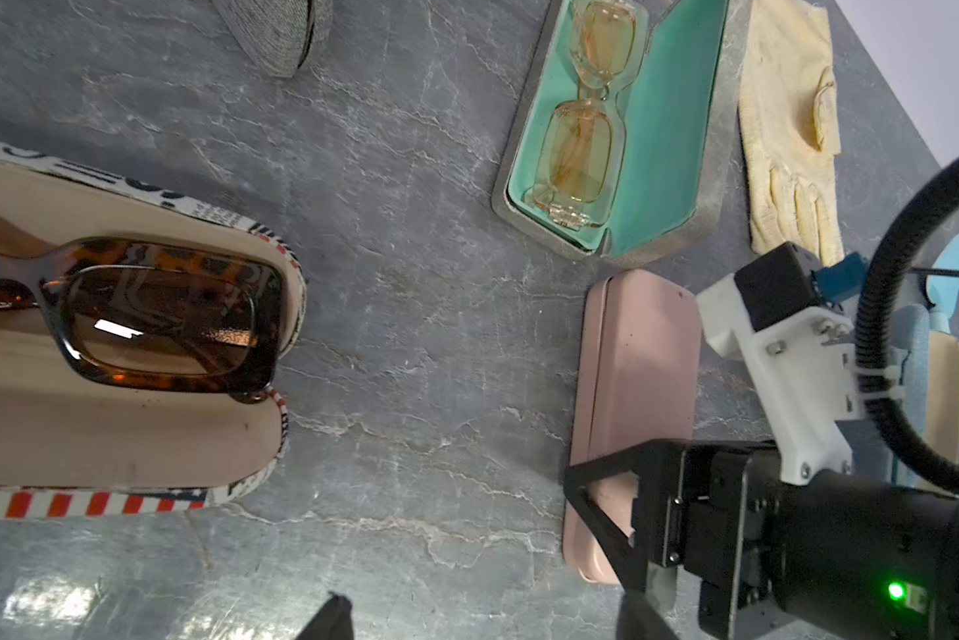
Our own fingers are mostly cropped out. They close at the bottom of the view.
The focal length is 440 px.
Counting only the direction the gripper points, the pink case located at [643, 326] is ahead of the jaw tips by 16.8 centimetres.
